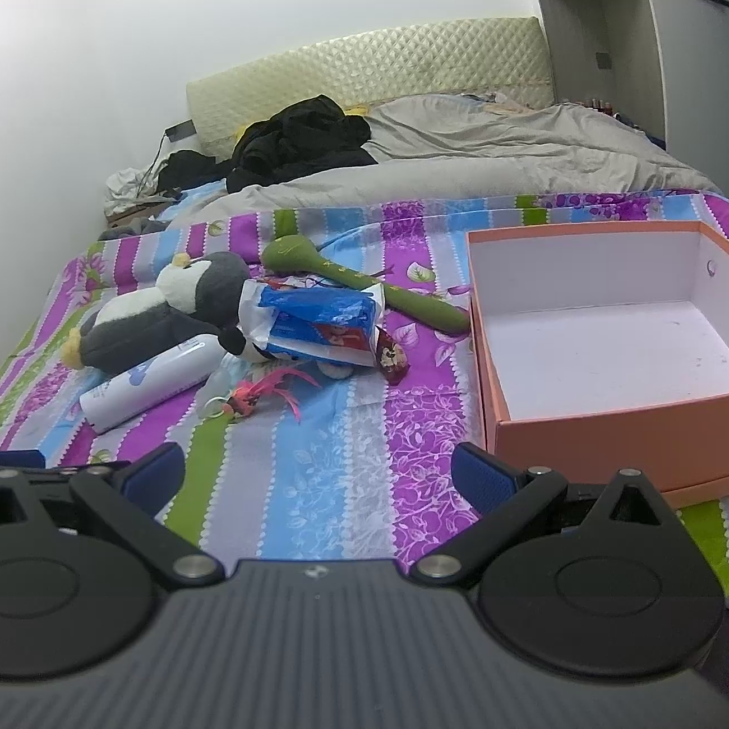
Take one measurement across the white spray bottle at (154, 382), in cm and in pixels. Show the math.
Real span: about 5.7 cm
Edge pixels: (144, 362), (164, 401)
Span in pixels = sqrt((164 - 144)^2 + (401 - 362)^2) = 44 px
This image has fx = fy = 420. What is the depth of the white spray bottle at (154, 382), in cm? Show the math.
Distance from the camera = focal length * real span / span in pixels = 420 * 5.7 / 44 = 54.4 cm
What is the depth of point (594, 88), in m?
1.467
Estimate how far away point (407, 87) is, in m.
1.648
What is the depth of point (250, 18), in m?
1.580
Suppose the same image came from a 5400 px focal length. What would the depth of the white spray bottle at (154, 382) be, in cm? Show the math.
Distance from the camera = focal length * real span / span in pixels = 5400 * 5.7 / 44 = 699.5 cm
